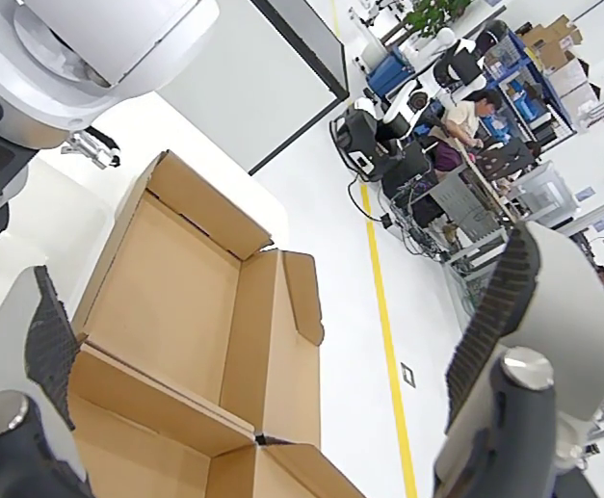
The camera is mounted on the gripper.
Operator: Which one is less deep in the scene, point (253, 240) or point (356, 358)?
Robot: point (253, 240)
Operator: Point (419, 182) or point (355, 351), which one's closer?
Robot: point (355, 351)
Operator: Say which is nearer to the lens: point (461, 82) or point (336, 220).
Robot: point (336, 220)
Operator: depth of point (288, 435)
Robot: 63 centimetres
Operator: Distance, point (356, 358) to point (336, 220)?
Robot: 104 centimetres
